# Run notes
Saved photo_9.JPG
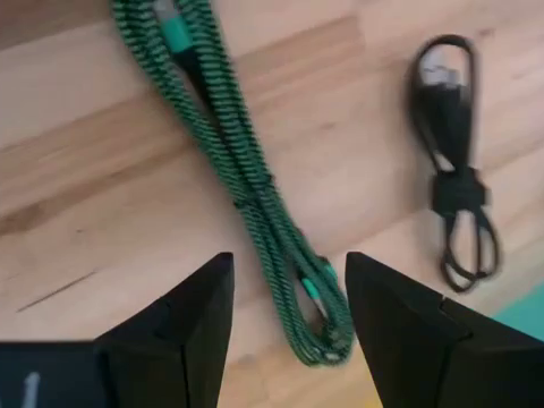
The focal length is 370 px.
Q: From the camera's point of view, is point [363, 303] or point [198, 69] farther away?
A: Point [198, 69] is the farther one.
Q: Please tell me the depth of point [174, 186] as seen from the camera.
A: 134 mm from the camera.
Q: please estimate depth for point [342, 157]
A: About 157 mm.
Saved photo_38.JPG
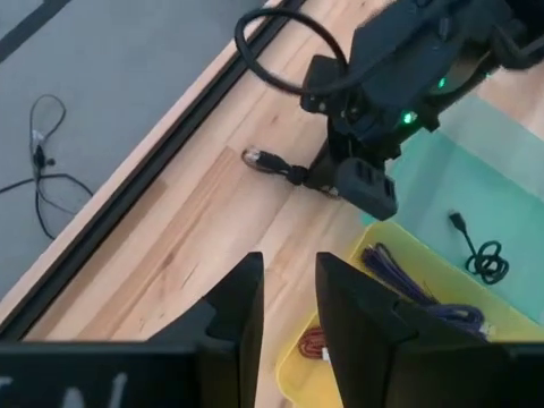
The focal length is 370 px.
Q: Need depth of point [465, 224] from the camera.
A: Its depth is about 438 mm.
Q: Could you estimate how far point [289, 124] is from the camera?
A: About 447 mm.
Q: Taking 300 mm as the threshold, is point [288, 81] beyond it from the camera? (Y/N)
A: Y
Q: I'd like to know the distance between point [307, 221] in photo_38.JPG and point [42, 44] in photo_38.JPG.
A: Around 1434 mm, point to point.
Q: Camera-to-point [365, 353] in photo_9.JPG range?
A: About 93 mm.
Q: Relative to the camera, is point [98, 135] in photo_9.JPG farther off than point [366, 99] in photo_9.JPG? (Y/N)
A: N
